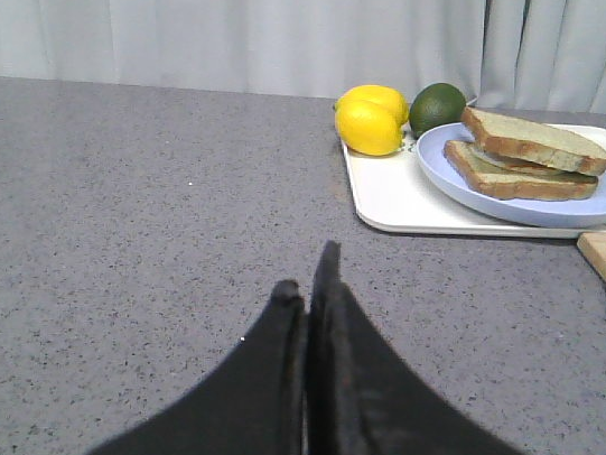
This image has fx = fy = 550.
Report the depth value at the avocado near (436, 107). (Unit: cm) Reply in plain English.
Answer: Its depth is about 65.4 cm.
What is the depth value of the spot at (279, 414) in cm? Reply in plain English.
Answer: Looks like 6.8 cm.
Can you estimate how far the tray near (390, 194) is from the avocado near (436, 107) in cm? Reply in plain English.
Answer: About 15.6 cm apart.
What's the depth of the spot at (63, 118) in this frame in cm? Reply in plain English.
Answer: That's 67.4 cm.
Give me the range from the camera to the tray near (390, 194). (Unit: cm) Reply in plain English.
Answer: Estimated at 57.0 cm.
Let me know the depth of the spot at (362, 411). (Unit: cm) Reply in plain English.
Answer: 7.0 cm or so.
How far is the spot at (224, 147) from where the picture was taken in cm? Reply in plain English.
Answer: Roughly 63.9 cm from the viewpoint.
I'd like to know the distance between the spot at (169, 213) and the spot at (362, 411). (Unit: cm) Reply in plain English.
Answer: It's about 46.4 cm.
